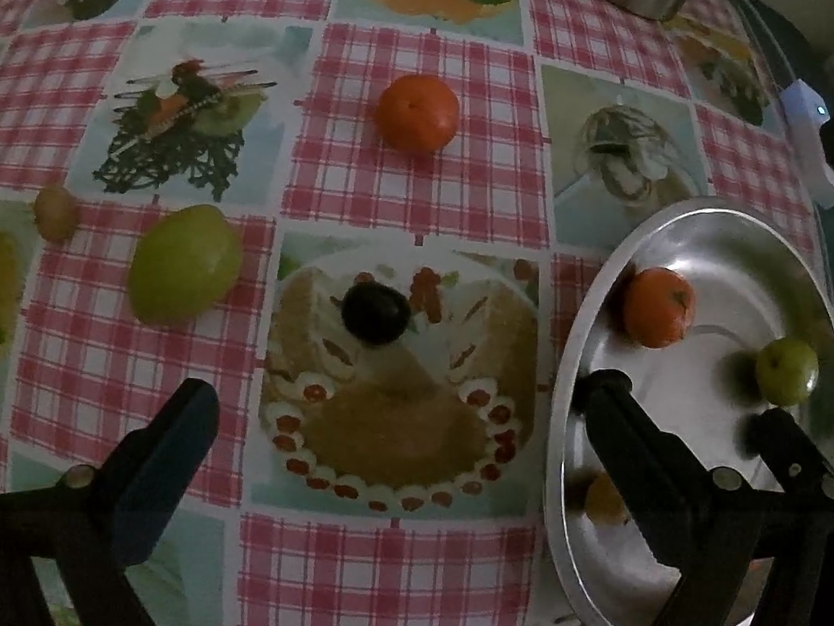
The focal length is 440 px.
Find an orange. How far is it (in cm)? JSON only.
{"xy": [417, 113], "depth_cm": 18.0}
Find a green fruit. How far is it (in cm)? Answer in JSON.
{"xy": [188, 260], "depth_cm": 14.5}
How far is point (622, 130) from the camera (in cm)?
22.7
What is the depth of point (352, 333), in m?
0.165
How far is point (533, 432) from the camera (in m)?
0.170
